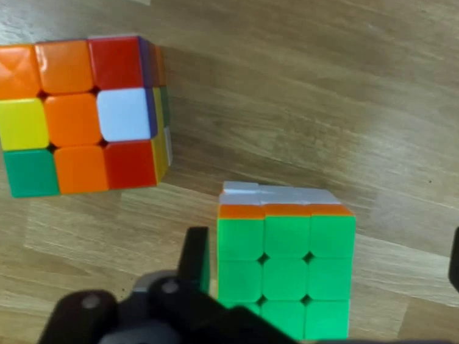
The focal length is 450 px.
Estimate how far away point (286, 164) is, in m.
0.232
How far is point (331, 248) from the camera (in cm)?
18.1
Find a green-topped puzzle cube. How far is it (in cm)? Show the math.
Pixel: (285, 265)
Edges: (217, 256), (352, 267)
Apparent size = sqrt((352 - 217)^2 + (267 - 256)^2) = 135 px
Physical size ≈ 5.5 cm
Distance = focal length * physical size / apparent size = 450 * 5.5 / 135 = 18.3 cm
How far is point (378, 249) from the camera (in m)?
0.248
